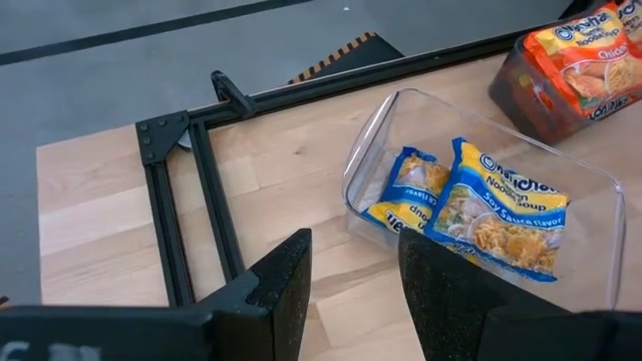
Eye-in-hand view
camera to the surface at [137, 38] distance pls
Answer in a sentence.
From the viewpoint of this photo, the surface at [137, 38] is 59.1 in away.
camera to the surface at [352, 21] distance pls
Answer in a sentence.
From the viewpoint of this photo, the surface at [352, 21] is 65.6 in away.
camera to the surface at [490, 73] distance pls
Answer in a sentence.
From the viewpoint of this photo, the surface at [490, 73] is 19.0 in away.
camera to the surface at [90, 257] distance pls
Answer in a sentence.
From the viewpoint of this photo, the surface at [90, 257] is 13.2 in away.
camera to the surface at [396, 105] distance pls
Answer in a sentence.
From the viewpoint of this photo, the surface at [396, 105] is 17.6 in away.
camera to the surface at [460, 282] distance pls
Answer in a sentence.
From the viewpoint of this photo, the surface at [460, 282] is 2.7 in away.
